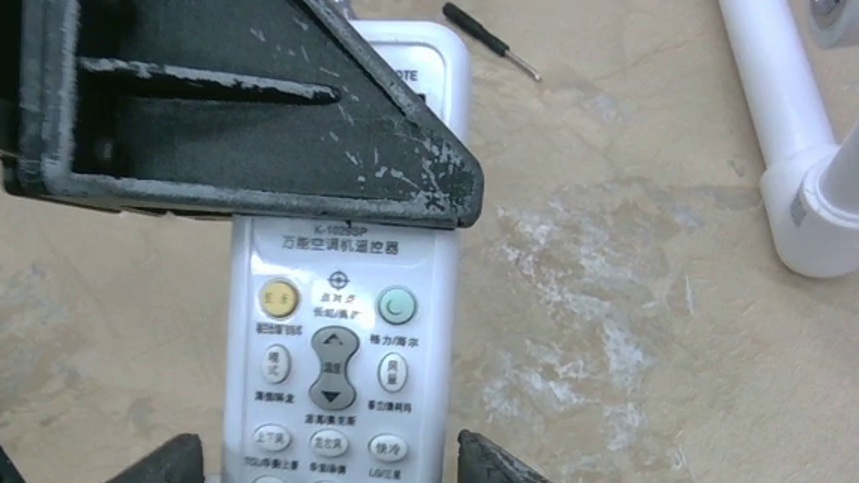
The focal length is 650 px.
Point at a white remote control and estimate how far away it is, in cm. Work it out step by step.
Pixel: (342, 287)
Opposite edges: (225, 416), (444, 431)
Size in the image = sqrt((444 - 225)^2 + (431 - 416)^2) = 220 px
Physical size: about 4.7 cm
Depth = focal length * physical size / size in the image = 650 * 4.7 / 220 = 13.9 cm
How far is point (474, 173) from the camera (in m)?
0.126
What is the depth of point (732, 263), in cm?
27.9
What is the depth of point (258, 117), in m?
0.128
